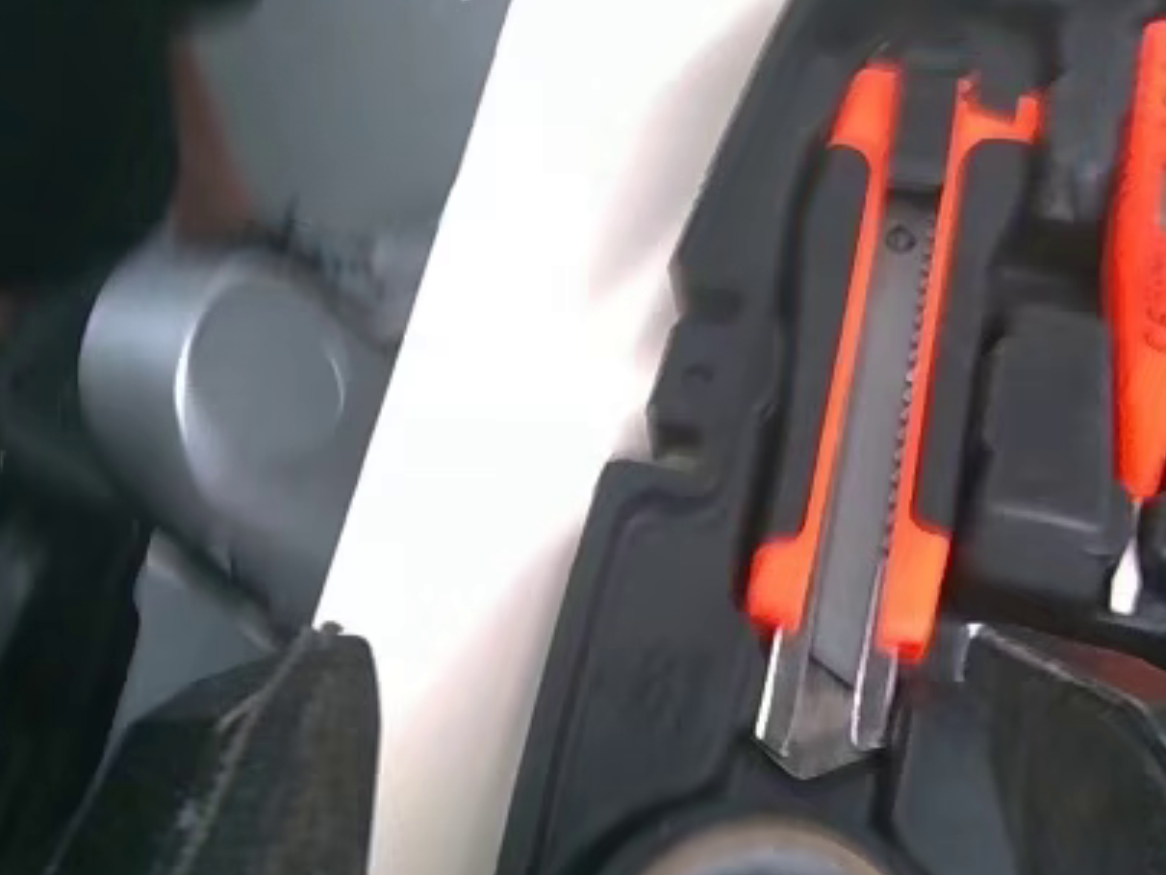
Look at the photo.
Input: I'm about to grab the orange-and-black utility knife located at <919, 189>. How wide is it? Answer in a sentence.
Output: The orange-and-black utility knife located at <919, 189> is roughly 2.8cm across.
